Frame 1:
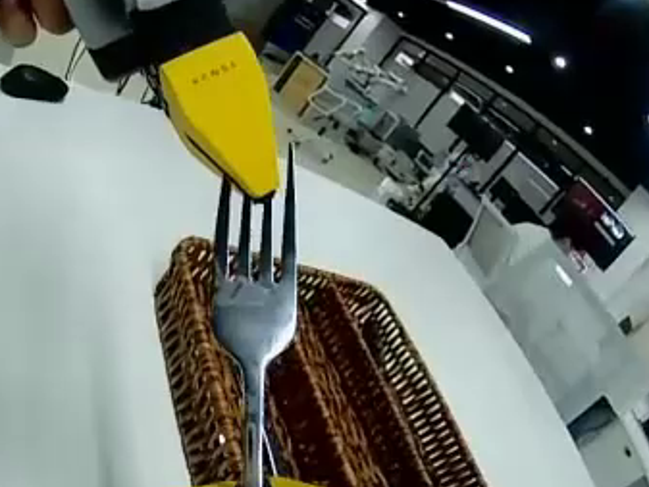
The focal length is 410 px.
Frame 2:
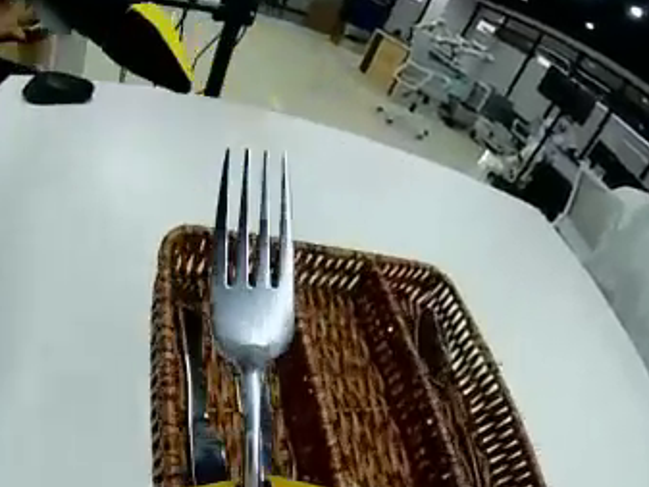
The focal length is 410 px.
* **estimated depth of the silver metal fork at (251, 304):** 12.2 centimetres
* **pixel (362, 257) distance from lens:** 32.8 centimetres
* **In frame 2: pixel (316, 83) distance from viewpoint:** 377.3 centimetres
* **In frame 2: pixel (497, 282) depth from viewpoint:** 52.6 centimetres
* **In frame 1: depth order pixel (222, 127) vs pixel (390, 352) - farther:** pixel (390, 352)
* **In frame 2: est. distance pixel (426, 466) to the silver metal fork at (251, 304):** 18.9 centimetres
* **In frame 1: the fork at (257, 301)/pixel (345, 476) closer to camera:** the fork at (257, 301)
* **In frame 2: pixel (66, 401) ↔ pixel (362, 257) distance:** 24.0 centimetres
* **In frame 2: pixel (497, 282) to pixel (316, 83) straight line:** 363.4 centimetres
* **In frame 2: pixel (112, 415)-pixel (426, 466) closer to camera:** pixel (112, 415)
